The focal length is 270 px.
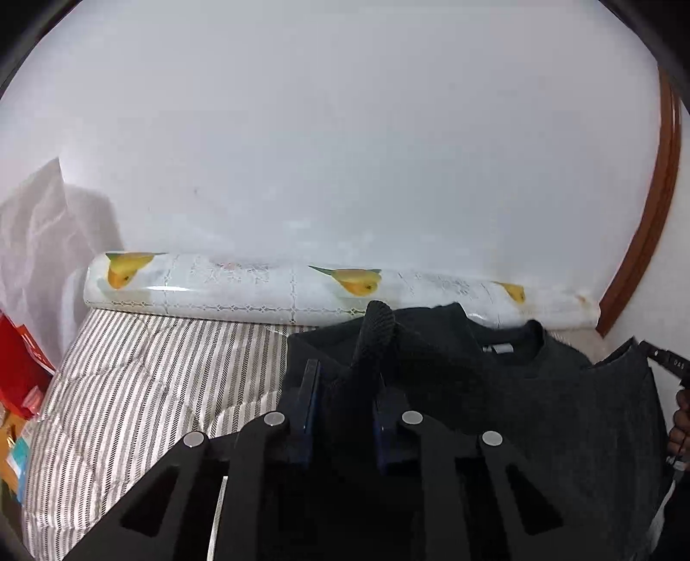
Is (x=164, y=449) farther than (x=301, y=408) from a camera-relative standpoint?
Yes

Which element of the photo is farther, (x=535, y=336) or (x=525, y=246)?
(x=525, y=246)

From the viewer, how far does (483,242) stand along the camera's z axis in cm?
32.0

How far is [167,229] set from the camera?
0.862 ft

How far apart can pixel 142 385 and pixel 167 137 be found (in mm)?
246

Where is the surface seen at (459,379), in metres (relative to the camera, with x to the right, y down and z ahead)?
(0.088, 0.061, 0.181)

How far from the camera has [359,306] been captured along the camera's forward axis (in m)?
0.252

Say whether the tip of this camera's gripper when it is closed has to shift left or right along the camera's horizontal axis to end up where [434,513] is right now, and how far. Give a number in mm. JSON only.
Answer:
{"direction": "right", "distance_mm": 20}

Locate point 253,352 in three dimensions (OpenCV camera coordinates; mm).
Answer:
(-80, 47, 222)

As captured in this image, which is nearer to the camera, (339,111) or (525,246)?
(339,111)

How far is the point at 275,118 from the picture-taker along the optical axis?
0.210m

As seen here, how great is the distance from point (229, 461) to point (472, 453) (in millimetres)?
70

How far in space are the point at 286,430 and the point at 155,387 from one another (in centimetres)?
17.0

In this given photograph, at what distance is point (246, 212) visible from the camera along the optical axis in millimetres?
267

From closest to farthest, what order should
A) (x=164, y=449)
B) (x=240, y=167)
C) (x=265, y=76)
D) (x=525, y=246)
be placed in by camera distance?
(x=164, y=449) → (x=265, y=76) → (x=240, y=167) → (x=525, y=246)

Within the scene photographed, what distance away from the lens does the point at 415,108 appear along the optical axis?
0.214 m

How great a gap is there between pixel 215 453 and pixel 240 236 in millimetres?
262

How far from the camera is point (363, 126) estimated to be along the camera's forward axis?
22.5 centimetres

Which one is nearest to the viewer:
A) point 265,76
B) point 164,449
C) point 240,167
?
point 164,449

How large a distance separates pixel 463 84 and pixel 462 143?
0.072 metres

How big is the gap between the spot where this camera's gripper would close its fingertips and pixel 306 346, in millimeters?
52

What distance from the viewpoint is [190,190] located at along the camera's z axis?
0.790ft

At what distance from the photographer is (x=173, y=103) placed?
0.577 ft

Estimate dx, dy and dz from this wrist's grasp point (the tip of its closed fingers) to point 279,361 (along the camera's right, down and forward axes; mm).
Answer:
(-55, 20, 91)

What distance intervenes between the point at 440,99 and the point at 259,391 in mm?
327

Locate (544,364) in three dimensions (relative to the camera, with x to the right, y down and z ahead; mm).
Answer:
(240, 78, 245)

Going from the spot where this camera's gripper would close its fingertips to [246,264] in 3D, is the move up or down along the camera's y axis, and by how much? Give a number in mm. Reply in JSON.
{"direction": "up", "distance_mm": 69}
